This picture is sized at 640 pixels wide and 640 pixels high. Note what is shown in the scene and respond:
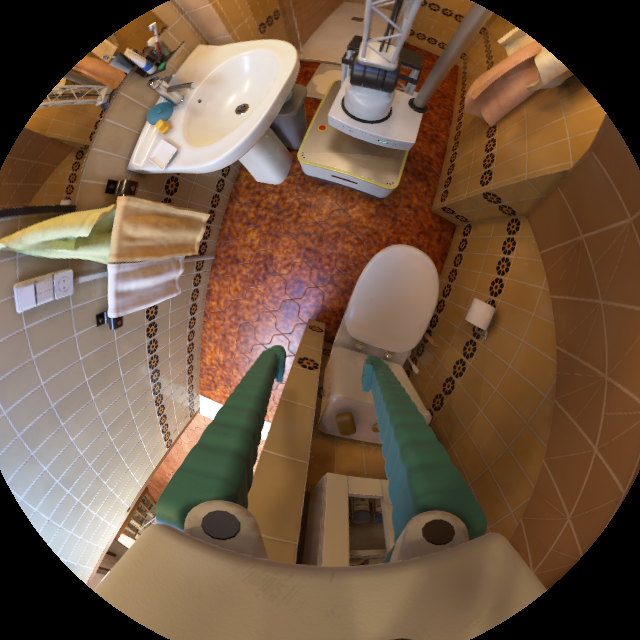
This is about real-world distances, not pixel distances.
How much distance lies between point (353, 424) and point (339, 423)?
44mm

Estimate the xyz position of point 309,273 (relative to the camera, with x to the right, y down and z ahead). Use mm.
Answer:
(-64, -282, 1271)

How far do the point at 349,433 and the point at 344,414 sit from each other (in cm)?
7.6

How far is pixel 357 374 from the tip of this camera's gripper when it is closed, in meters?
0.48

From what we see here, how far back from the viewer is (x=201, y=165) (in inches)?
16.34

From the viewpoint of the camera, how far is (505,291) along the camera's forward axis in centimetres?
62.7

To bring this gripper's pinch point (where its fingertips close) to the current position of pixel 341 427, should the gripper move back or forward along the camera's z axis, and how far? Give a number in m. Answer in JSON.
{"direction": "forward", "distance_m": 0.290}

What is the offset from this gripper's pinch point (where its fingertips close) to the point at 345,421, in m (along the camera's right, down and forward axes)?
(0.069, 0.231, 0.281)

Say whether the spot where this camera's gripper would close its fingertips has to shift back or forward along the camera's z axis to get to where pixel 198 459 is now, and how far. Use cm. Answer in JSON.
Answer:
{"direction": "back", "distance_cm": 24.1}

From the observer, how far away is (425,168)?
100.5 centimetres

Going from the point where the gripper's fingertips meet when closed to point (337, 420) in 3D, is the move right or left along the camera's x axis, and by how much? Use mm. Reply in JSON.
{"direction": "right", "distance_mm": 46}

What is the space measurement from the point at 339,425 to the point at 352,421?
0.04 meters

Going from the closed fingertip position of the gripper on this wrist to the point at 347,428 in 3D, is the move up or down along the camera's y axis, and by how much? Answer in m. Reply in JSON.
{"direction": "down", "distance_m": 0.261}

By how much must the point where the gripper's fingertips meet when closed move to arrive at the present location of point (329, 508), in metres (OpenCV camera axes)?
(0.013, 0.299, 0.004)

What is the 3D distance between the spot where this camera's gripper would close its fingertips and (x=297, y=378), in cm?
45.2

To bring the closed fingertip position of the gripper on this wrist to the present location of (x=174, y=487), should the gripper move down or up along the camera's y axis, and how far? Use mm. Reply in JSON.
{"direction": "up", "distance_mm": 19}

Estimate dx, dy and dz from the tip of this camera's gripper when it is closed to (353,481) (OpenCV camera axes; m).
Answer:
(0.069, 0.292, 0.081)

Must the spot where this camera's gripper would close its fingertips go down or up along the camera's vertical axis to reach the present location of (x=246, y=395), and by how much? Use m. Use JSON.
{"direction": "up", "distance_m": 0.020}

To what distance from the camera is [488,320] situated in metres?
0.65

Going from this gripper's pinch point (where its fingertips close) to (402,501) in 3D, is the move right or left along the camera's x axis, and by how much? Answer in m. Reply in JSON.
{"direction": "right", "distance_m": 0.026}
